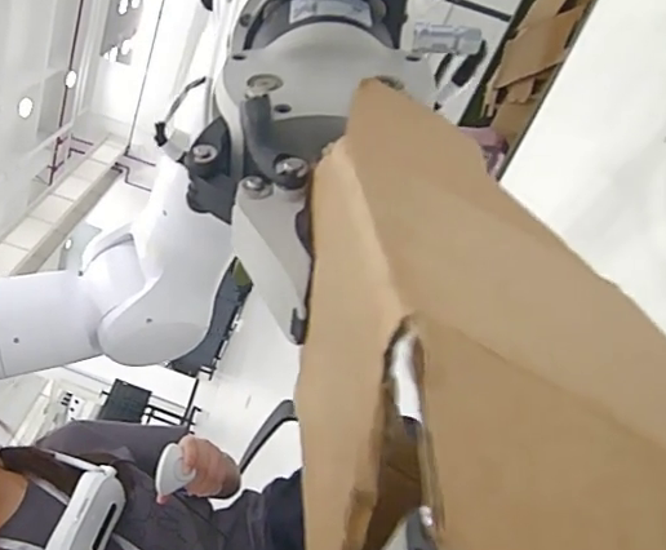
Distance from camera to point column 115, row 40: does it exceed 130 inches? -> yes
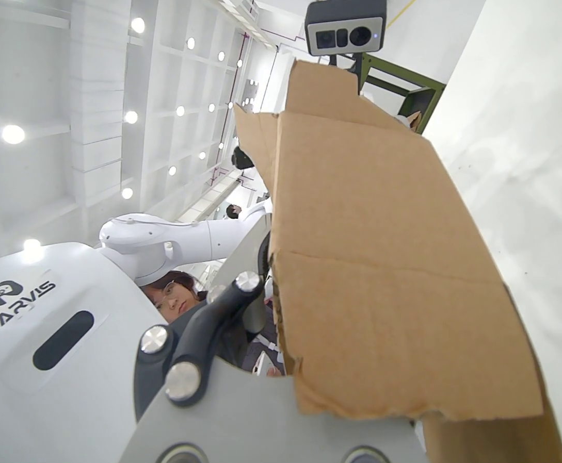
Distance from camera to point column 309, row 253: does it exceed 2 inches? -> yes
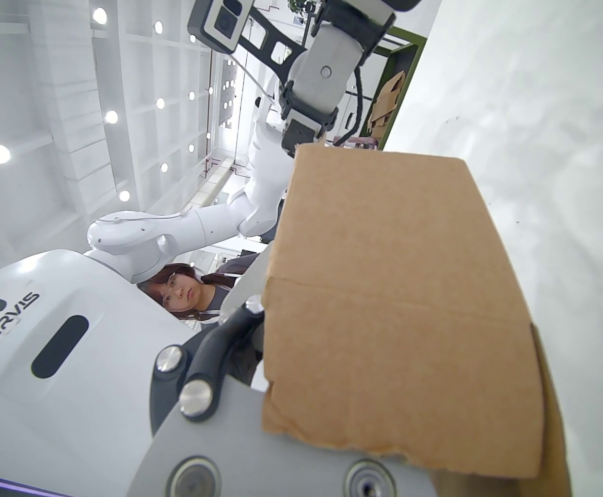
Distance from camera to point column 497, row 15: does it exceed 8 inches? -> yes
